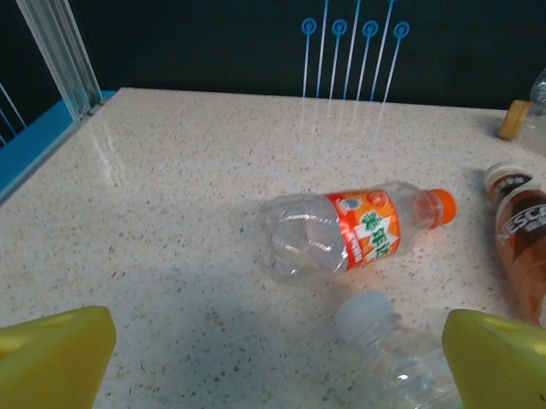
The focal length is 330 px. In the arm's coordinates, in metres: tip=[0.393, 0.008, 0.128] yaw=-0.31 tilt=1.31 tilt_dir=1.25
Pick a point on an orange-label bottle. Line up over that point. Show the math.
Orange-label bottle: at (354, 232)
Where the gripper would land: below the image
Error right in the image ≈ 0.049 m
Error up in the image ≈ 0.097 m
Image right, in the arm's axes = (cos(yaw), sin(yaw)) = (cos(-0.31), sin(-0.31)) = (0.952, -0.305)
Image up, in the arm's axes = (-sin(yaw), cos(yaw)) = (0.305, 0.952)
Move = error right · image right + error up · image up = 0.049 · (0.952, -0.305) + 0.097 · (0.305, 0.952) = (0.076, 0.077) m
New position = tip + move = (0.393, 0.008) + (0.076, 0.077) = (0.469, 0.085) m
Length of the move = √(0.076² + 0.077²) = 0.108 m
Already lined up (within 0.02 m)? 0.108 ≥ 0.02, so no
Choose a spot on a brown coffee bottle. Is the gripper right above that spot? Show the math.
Brown coffee bottle: at (522, 239)
Where the gripper would land: below the image
Error right in the image ≈ 0.163 m
Error up in the image ≈ 0.103 m
Image right, in the arm's axes = (cos(yaw), sin(yaw)) = (cos(-0.31), sin(-0.31)) = (0.952, -0.305)
Image up, in the arm's axes = (-sin(yaw), cos(yaw)) = (0.305, 0.952)
Move = error right · image right + error up · image up = 0.163 · (0.952, -0.305) + 0.103 · (0.305, 0.952) = (0.187, 0.048) m
New position = tip + move = (0.393, 0.008) + (0.187, 0.048) = (0.580, 0.056) m
Length of the move = √(0.187² + 0.048²) = 0.193 m
Lined up (within 0.02 m)? 0.193 ≥ 0.02, so no
